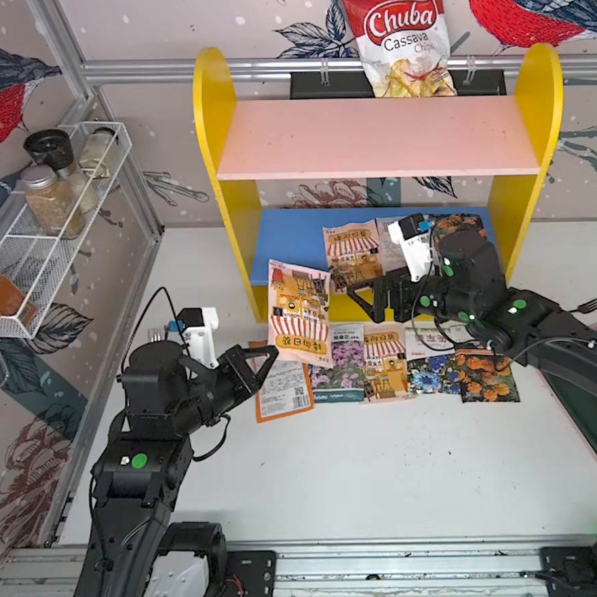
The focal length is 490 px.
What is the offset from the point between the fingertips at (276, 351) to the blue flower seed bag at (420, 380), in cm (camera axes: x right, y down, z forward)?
24.0, 9.7, 22.3
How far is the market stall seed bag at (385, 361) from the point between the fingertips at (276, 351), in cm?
31.4
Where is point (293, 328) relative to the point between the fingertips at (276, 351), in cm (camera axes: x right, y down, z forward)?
2.0, -3.0, 3.4
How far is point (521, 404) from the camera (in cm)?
92.6
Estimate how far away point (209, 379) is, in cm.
63.1
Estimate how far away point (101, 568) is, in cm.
45.1
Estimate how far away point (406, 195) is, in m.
1.24
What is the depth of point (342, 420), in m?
0.92
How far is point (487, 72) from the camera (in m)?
0.93
